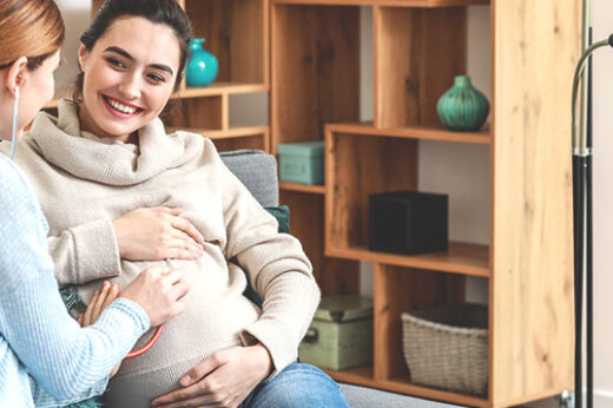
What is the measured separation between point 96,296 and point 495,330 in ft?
5.90

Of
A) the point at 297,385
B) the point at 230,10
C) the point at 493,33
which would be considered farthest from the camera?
the point at 230,10

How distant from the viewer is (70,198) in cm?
224

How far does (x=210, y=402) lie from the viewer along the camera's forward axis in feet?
7.05

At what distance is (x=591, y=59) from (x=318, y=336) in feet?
4.16

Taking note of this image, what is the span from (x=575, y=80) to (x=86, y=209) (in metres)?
1.49

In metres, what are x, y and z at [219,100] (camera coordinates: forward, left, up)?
(4.09, 0.28, 0.33)

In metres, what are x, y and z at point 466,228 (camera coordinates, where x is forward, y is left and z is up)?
(4.18, -0.52, -0.08)

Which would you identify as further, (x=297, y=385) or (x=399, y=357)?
(x=399, y=357)

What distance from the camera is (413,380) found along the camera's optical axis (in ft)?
13.0

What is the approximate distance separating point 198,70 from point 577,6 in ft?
3.84

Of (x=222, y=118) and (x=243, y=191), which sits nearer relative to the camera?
(x=243, y=191)

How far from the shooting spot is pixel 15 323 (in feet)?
5.46

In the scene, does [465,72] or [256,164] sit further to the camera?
[465,72]

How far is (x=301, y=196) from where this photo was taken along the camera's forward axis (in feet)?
14.3

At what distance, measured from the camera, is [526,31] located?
11.9 feet

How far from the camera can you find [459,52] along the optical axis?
4.10 metres

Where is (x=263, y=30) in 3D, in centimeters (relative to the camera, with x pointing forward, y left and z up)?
(420, 14, 57)

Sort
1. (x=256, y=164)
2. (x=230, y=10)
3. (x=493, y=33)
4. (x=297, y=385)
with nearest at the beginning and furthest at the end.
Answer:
(x=297, y=385) < (x=256, y=164) < (x=493, y=33) < (x=230, y=10)

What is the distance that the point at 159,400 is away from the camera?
7.04 ft

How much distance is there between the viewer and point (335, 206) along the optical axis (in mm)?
4083

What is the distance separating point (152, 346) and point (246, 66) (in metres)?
2.31

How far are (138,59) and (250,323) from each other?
1.70 ft
